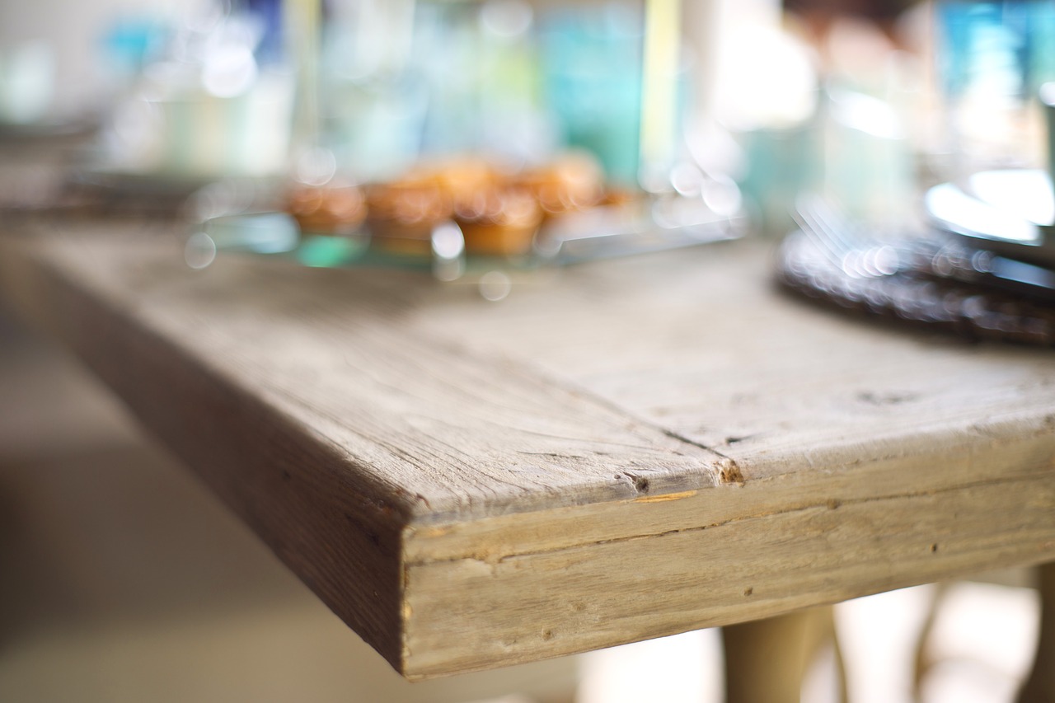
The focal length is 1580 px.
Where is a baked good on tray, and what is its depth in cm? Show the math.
Location: (327, 208)
Endpoints: (286, 206), (365, 210)
Span in pixels = √((365 − 286)² + (210 − 206)²) = 79 px
True span ≈ 6.0 cm
Depth = focal length × true span ÷ span in pixels = 1580 × 6.0 ÷ 79 = 120.0 cm
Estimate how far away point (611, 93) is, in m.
1.50
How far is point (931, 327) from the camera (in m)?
0.98
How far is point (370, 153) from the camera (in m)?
1.65
